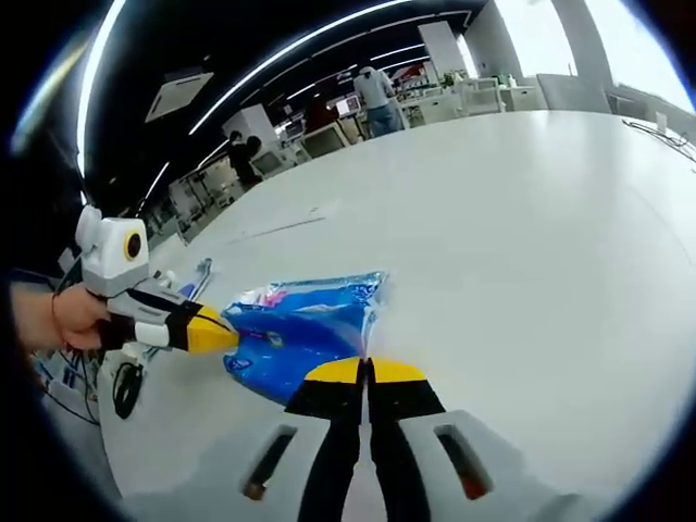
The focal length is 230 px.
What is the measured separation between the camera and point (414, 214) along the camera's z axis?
25.1cm

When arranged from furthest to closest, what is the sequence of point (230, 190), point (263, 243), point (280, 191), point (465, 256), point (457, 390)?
point (230, 190) → point (280, 191) → point (263, 243) → point (465, 256) → point (457, 390)

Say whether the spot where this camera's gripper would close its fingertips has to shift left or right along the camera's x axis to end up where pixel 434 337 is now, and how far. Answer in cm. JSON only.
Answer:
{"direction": "right", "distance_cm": 3.5}

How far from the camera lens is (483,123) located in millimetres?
513

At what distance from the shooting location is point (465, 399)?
91 millimetres

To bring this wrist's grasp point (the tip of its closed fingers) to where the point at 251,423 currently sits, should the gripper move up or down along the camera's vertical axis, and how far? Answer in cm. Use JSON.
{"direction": "down", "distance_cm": 6.6}

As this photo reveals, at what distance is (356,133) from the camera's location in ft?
6.617

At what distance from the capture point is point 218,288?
30.1 centimetres

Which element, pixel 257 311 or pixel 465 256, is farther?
pixel 465 256

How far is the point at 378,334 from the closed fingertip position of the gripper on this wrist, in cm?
2.0

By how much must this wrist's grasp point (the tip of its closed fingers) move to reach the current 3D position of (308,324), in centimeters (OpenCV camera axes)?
(-4.3, -1.0, 0.9)

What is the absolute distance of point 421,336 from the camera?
13.4 cm

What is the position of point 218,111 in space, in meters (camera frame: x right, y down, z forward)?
(-3.198, -3.190, 3.720)

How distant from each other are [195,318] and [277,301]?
8.3 cm

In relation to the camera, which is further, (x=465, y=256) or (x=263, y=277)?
(x=263, y=277)

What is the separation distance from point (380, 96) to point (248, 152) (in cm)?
179.0

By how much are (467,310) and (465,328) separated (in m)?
0.014

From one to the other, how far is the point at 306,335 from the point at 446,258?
12.4 centimetres

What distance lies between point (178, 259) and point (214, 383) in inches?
28.06

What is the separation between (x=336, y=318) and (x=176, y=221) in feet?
10.470

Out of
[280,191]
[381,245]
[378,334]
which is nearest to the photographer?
[378,334]

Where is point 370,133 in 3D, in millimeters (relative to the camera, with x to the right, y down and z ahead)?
(133, -1509, 2627)

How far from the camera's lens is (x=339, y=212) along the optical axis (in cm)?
33.5

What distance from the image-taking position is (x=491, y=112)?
1892mm

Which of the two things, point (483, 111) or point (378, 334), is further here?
point (483, 111)

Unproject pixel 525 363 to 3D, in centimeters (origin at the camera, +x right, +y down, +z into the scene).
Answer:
(9.0, 6.0, 8.9)

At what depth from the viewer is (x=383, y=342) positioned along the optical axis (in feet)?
0.464
